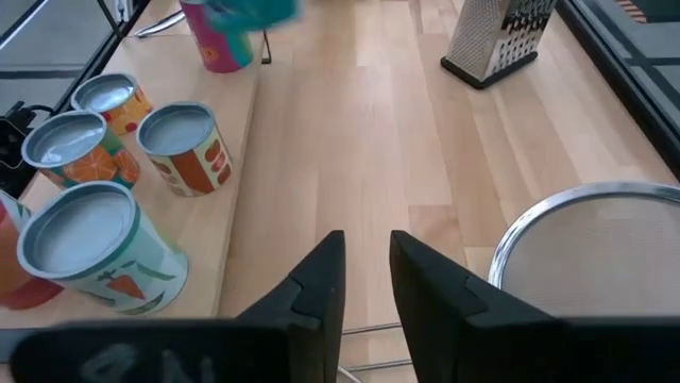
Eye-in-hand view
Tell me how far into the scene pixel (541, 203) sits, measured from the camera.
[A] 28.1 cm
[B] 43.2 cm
[A] 28.1 cm
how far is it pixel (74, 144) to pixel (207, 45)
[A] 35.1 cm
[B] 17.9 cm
[B] 17.9 cm
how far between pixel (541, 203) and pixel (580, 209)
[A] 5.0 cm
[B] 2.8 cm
[B] 2.8 cm
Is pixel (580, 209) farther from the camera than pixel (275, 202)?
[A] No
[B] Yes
[A] No
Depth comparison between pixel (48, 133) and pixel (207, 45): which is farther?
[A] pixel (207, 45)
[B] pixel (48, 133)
[A] pixel (207, 45)
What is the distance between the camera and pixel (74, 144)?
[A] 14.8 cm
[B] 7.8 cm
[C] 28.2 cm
[C] 28.2 cm
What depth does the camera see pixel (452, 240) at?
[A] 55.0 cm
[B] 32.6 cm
[B] 32.6 cm
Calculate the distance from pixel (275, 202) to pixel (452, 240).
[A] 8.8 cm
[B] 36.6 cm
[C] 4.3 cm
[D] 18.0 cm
[D] 18.0 cm
